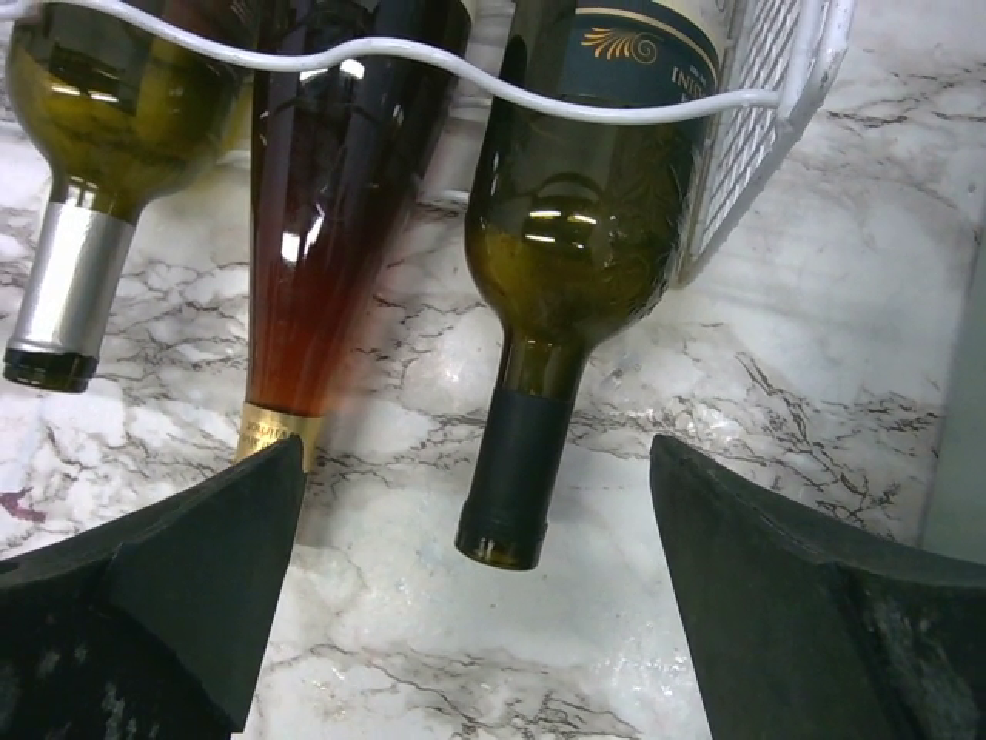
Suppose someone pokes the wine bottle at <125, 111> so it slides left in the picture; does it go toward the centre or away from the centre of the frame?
away from the centre
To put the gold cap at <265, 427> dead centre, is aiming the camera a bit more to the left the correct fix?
yes
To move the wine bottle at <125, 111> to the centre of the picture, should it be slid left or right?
right
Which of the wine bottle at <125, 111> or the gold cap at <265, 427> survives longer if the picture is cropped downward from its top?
the gold cap
